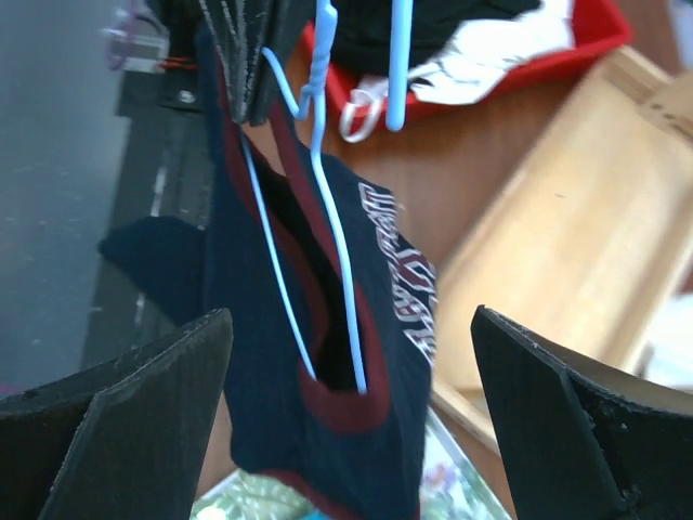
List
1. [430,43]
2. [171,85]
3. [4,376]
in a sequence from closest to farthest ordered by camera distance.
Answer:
[4,376]
[430,43]
[171,85]

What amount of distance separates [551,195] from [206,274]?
0.449m

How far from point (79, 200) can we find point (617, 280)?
2.178 feet

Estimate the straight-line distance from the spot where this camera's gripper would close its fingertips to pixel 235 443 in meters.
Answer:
0.294

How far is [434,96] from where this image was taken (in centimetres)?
49.0

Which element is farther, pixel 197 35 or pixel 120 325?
pixel 197 35

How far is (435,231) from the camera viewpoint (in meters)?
0.537

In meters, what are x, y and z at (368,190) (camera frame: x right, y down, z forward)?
(0.014, -0.079, 0.440)

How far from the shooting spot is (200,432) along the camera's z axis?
11.8cm

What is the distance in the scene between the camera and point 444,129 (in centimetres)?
58.0

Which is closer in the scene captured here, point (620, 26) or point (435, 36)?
point (435, 36)

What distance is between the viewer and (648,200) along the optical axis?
589mm

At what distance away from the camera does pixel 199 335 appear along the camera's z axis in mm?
118

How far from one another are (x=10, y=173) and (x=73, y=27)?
20.9 cm

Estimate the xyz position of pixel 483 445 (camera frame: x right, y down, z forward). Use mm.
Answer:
(143, 200, 472)

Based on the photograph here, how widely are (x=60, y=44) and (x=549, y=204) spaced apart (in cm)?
65.6

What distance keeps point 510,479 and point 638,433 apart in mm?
60

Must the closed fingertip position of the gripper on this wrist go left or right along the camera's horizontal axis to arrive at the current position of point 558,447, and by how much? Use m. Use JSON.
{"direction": "right", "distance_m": 0.043}

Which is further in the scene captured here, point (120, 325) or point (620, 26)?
point (620, 26)

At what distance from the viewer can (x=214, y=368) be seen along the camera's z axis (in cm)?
13.0

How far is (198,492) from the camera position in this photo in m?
0.423

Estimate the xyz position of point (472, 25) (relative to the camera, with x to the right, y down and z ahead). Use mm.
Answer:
(141, -289, 506)

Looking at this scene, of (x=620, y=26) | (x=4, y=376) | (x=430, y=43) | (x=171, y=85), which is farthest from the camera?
(x=620, y=26)

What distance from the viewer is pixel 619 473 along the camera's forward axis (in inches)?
2.62

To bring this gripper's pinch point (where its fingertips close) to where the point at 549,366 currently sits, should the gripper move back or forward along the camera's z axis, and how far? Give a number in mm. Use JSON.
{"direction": "back", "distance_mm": 59}

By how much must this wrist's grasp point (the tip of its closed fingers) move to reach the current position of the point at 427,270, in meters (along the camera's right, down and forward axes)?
(0.077, -0.014, 0.301)

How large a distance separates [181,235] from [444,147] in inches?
13.84
